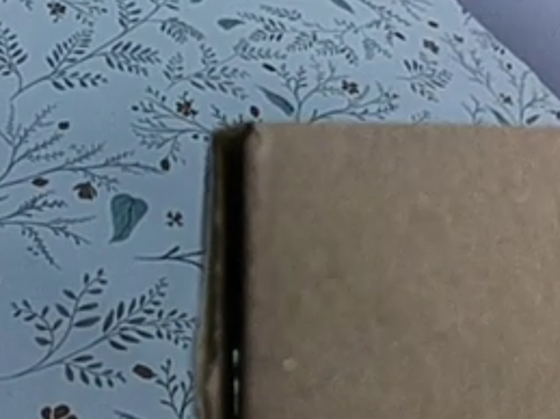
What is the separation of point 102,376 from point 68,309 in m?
0.037

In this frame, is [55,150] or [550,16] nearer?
[55,150]

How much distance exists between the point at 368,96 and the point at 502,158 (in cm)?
48.2

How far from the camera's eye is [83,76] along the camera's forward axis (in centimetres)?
42.9

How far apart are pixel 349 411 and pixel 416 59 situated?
1.856ft

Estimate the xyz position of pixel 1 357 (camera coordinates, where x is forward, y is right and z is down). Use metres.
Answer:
(0.303, -0.122, 0.066)

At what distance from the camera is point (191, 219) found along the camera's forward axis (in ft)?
1.298

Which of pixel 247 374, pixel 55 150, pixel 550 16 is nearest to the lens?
pixel 247 374

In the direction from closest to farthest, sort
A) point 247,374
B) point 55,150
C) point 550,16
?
point 247,374 < point 55,150 < point 550,16

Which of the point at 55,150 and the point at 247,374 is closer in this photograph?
the point at 247,374

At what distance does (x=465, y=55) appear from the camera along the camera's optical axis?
63.1 cm

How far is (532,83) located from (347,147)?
649 millimetres

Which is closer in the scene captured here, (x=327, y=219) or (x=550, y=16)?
(x=327, y=219)

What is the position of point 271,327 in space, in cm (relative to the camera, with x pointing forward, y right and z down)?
(5.3, -0.1, 0.9)

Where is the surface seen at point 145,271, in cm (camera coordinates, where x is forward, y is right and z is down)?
(36.3, -6.7, 3.1)

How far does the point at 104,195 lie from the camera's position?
15.01 inches

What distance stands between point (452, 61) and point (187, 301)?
361mm

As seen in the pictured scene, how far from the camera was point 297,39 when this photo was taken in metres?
0.541

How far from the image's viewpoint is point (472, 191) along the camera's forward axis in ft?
0.183

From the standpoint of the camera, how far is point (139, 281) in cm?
35.7

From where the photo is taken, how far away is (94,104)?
0.419m

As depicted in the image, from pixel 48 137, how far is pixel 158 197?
70 millimetres

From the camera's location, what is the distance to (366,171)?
55 millimetres
